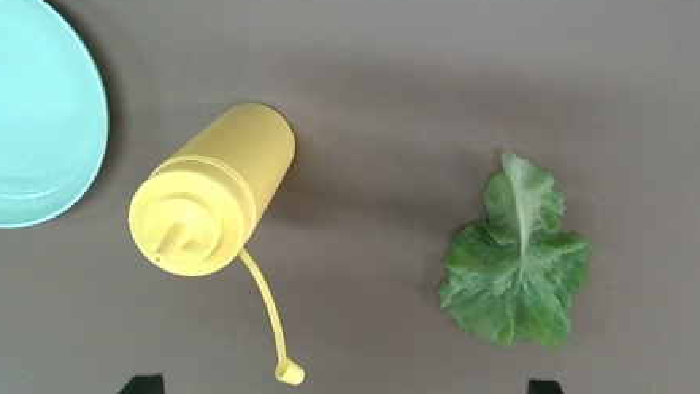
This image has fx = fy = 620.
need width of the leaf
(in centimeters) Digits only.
11.0
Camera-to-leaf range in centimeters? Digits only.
48.3
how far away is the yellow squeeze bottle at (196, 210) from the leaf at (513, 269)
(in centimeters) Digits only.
26.6
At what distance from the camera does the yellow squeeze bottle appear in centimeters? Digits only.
31.0
